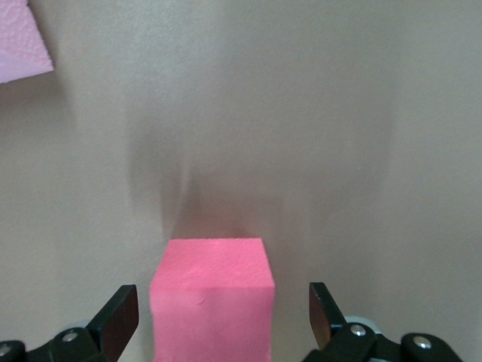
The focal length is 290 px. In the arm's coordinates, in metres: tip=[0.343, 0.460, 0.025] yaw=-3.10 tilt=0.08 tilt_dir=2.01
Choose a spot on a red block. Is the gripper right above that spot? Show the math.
Red block: pixel (215, 263)
Spot straight below the gripper: (223, 288)
Gap right in the image ≈ -0.003 m
Gap up in the image ≈ 0.018 m
Image right, in the arm's axes = (cos(yaw), sin(yaw)) = (cos(-3.10), sin(-3.10)) = (-0.999, -0.042)
Image up, in the arm's axes = (-sin(yaw), cos(yaw)) = (0.042, -0.999)
Move = gap right * image right + gap up * image up = -0.003 * (-0.999, -0.042) + 0.018 * (0.042, -0.999) = (0.004, -0.018) m
Target = tip + move = (0.343, 0.460) + (0.004, -0.018) = (0.347, 0.442) m
Length of the move = sqrt(0.004^2 + (-0.018)^2) = 0.018 m
Lined up (within 0.02 m)? 0.018 < 0.02, so yes
